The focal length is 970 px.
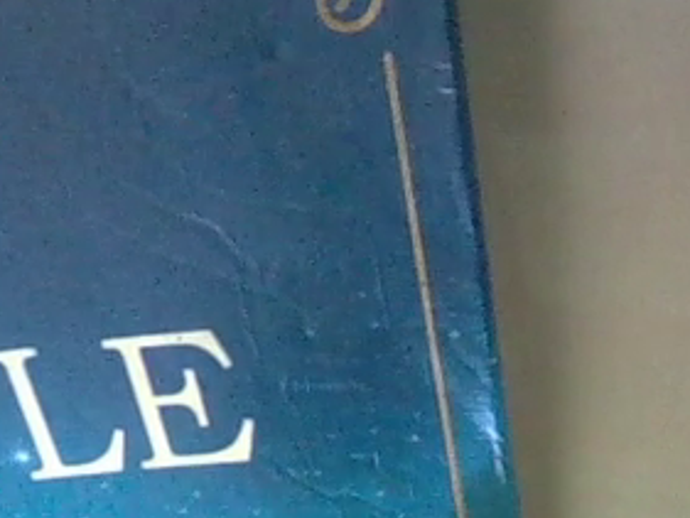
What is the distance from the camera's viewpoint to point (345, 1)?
0.067 meters

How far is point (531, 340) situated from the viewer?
0.079m

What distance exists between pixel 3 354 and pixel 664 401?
0.174ft

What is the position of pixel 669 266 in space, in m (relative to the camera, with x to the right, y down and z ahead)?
(0.025, 0.001, 0.072)

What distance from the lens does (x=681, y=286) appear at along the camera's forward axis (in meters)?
0.072

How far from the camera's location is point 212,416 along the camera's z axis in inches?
3.10

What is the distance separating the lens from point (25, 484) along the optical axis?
8.3 centimetres

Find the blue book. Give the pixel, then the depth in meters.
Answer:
(35, 219), 0.075 meters

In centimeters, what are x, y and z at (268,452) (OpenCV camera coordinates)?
(-0.6, 1.6, 7.9)

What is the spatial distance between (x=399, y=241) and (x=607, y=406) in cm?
2.3

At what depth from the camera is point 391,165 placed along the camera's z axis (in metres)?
0.070

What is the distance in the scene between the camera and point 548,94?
0.072 metres

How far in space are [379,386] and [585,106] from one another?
27mm

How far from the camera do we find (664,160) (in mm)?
69
